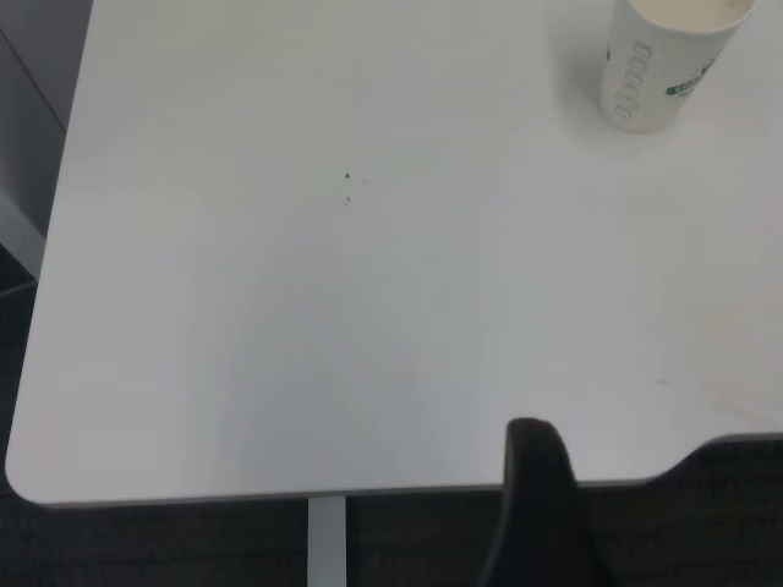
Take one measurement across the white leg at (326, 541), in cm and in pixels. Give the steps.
Physical size: about 6.3 cm
Endpoints: (308, 541), (345, 541)
Size in the image = 345 - 308 = 37 px
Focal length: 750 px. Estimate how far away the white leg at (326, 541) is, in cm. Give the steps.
Depth = focal length * physical size / size in the image = 750 * 6.3 / 37 = 127.7 cm
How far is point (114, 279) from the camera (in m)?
0.540
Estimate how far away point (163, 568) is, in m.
1.304
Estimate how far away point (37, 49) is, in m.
0.661
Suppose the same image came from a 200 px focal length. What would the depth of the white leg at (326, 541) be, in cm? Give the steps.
Depth = focal length * physical size / size in the image = 200 * 6.3 / 37 = 34.1 cm
